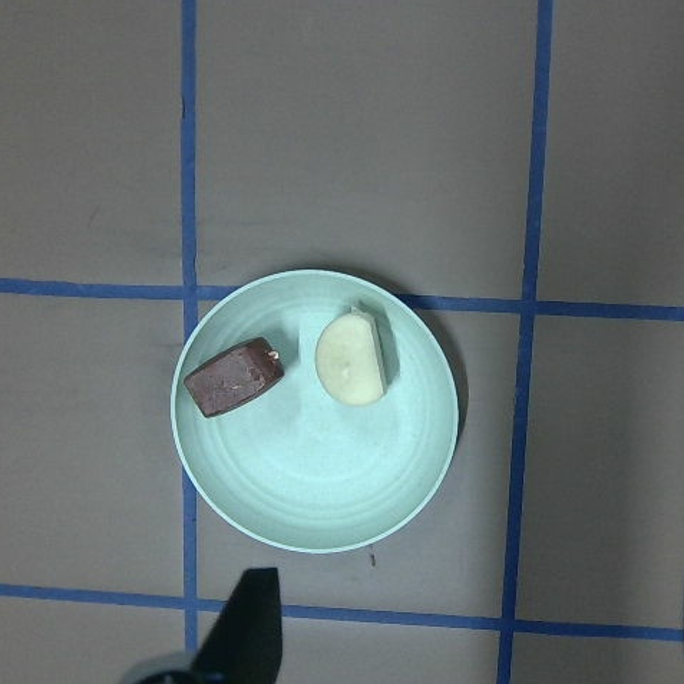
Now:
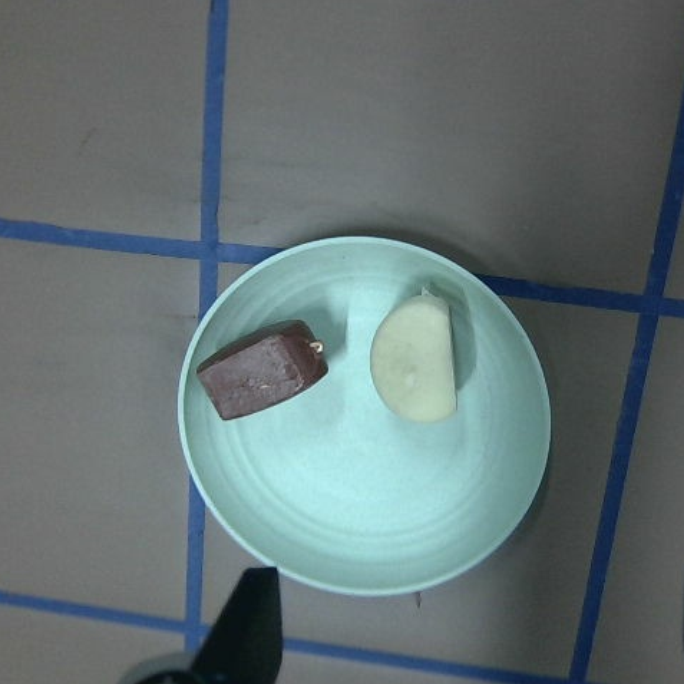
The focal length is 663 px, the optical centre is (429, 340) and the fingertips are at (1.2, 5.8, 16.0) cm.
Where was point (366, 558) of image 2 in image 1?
[327, 526]
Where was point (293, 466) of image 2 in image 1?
[264, 457]
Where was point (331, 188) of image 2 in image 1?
[280, 238]
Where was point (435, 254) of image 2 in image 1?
[358, 279]
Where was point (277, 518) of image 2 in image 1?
[254, 500]
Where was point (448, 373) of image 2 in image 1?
[374, 366]
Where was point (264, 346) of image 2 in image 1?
[233, 356]
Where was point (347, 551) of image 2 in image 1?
[311, 522]
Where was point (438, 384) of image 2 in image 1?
[366, 374]
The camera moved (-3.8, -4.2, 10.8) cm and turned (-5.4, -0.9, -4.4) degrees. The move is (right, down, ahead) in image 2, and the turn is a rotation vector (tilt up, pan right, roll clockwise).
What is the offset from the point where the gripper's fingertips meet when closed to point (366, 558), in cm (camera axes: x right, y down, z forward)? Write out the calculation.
Match in image 1: (327, 526)
Lens distortion: small
Corrected for the turn = (327, 526) rotated by (5.4, 0.9, 4.4) degrees = (328, 452)
Parallax in y = 452 - 558 = -106 px
Pixels from centre = 452 - 340 = 112 px
Depth = (focal length · move down - pixels from centre · move ahead) / parallax = (663 · (-4.2) - 112 · 10.8) / (-106) = (-2784.6 - 1209.6) / (-106) = -3994.2 / (-106) = 37.7 cm
Right of the camera = (x - centre x) · depth / focal length = (366 - 429) · 37.7 / 663 = -3.6 cm
Down from the camera = (y - centre y) · depth / focal length = (558 - 340) · 37.7 / 663 = 12.4 cm
From the fingertips = (right, down, depth) - fingertips = (-3.6, 12.4, 37.7) - (1.2, 5.8, 16.0) = (-4.8, 6.6, 21.7) cm
Would closing now pinch that exact spot? no
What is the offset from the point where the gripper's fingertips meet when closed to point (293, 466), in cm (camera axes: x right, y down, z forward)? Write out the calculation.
Match in image 1: (264, 457)
Lens distortion: small
Corrected for the turn = (264, 457) rotated by (5.4, 0.9, 4.4) degrees = (271, 381)
Parallax in y = 381 - 466 = -85 px
Pixels from centre = 381 - 340 = 41 px
Depth = (focal length · move down - pixels from centre · move ahead) / parallax = (663 · (-4.2) - 41 · 10.8) / (-85) = (-2784.6 - 442.8) / (-85) = -3227.4 / (-85) = 38.0 cm
Right of the camera = (x - centre x) · depth / focal length = (293 - 429) · 38.0 / 663 = -7.8 cm
Down from the camera = (y - centre y) · depth / focal length = (466 - 340) · 38.0 / 663 = 7.2 cm
From the fingertips = (right, down, depth) - fingertips = (-7.8, 7.2, 38.0) - (1.2, 5.8, 16.0) = (-9.0, 1.4, 22.0) cm
Would closing now pinch that exact spot? no
